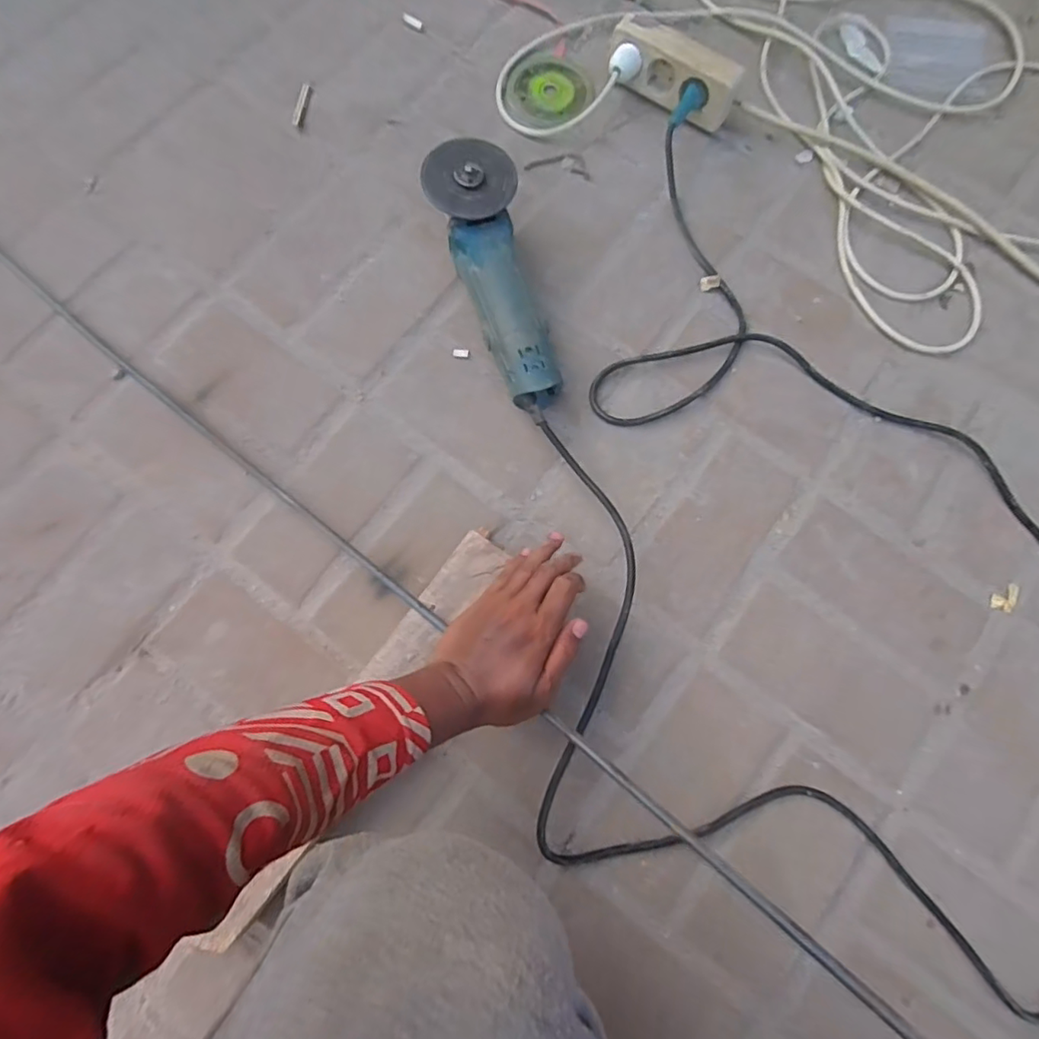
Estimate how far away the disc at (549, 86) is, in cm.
67.6
